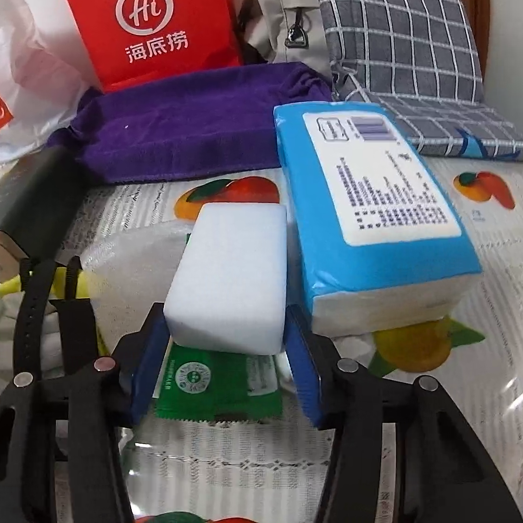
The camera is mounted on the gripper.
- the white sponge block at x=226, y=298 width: 0.046 m
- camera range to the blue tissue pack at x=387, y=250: 0.103 m
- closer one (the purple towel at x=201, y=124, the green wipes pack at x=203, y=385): the green wipes pack
